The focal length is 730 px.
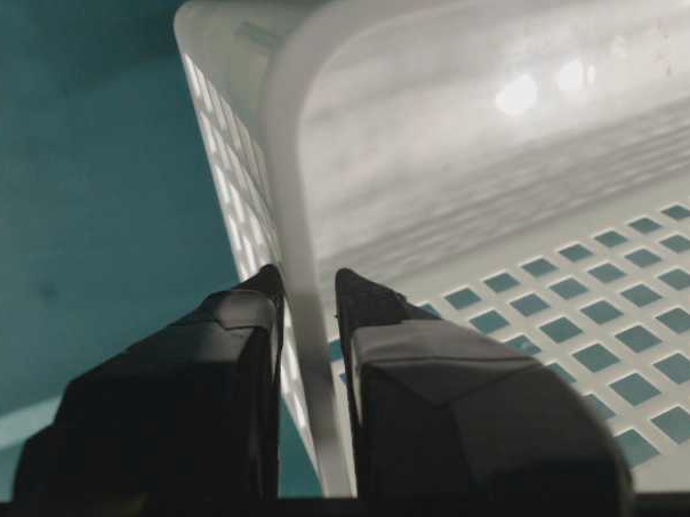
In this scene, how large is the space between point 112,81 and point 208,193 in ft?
0.163

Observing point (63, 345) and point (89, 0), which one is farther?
point (63, 345)

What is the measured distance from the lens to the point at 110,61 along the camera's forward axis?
221 mm

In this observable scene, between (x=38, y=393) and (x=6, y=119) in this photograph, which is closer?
(x=6, y=119)

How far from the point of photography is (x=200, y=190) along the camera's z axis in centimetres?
25.0

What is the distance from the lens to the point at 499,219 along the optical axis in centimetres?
27.7

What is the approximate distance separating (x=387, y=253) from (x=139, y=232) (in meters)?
0.088

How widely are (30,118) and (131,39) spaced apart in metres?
0.039

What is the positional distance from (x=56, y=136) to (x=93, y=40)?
0.032 meters

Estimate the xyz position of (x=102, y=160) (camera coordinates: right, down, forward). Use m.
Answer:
(-0.078, -0.032, 0.231)

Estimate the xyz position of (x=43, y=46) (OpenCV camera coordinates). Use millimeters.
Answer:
(-89, -63, 211)

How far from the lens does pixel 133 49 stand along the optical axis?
22.3 cm

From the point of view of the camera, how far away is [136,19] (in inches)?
8.65

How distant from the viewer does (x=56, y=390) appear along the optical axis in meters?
0.255

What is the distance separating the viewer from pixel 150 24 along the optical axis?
22.2 centimetres

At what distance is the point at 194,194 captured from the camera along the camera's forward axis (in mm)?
250

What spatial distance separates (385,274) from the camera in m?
0.264

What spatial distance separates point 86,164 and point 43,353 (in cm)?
6.8

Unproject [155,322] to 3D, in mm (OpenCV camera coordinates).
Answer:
(-68, 23, 262)
